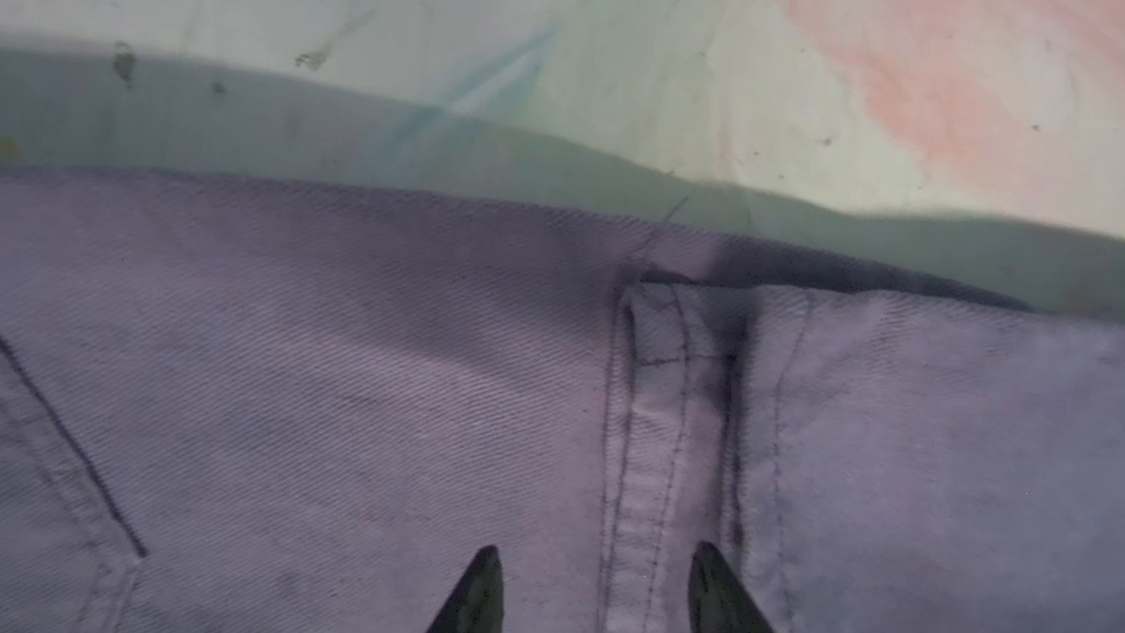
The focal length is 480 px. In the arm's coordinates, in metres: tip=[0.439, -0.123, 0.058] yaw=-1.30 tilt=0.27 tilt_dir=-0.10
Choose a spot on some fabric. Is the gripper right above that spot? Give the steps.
Fabric: at (263, 390)
Going straight down, the gripper lands at: (578, 436)
Offset right in the picture ≈ -0.082 m
Offset up in the picture ≈ 0.016 m
Picture right, in the arm's axes = (cos(yaw), sin(yaw)) = (cos(-1.30), sin(-1.30)) = (0.267, -0.964)
Picture up, in the arm's axes = (-sin(yaw), cos(yaw)) = (0.964, 0.267)
Move = offset right * picture right + offset up * picture up = -0.082 * (0.267, -0.964) + 0.016 * (0.964, 0.267) = (-0.006, 0.083) m
Goal = tip + move = (0.439, -0.123) + (-0.006, 0.083) = (0.433, -0.040) m
Length of the move = sqrt((-0.006)^2 + 0.083^2) = 0.083 m
Lined up (within 0.02 m)? 0.083 >= 0.02, so no
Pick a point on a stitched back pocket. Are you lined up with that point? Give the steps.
Stitched back pocket: at (35, 554)
Going straight down, the gripper lands at: (578, 436)
Offset right in the picture ≈ -0.141 m
Offset up in the picture ≈ -0.021 m
Picture right, in the arm's axes = (cos(yaw), sin(yaw)) = (cos(-1.30), sin(-1.30)) = (0.267, -0.964)
Picture up, in the arm's axes = (-sin(yaw), cos(yaw)) = (0.964, 0.267)
Move = offset right * picture right + offset up * picture up = -0.141 * (0.267, -0.964) + (-0.021) * (0.964, 0.267) = (-0.058, 0.130) m
Goal = tip + move = (0.439, -0.123) + (-0.058, 0.130) = (0.381, 0.007) m
Length of the move = sqrt((-0.058)^2 + 0.130^2) = 0.142 m
Lined up (within 0.02 m)? 0.142 >= 0.02, so no
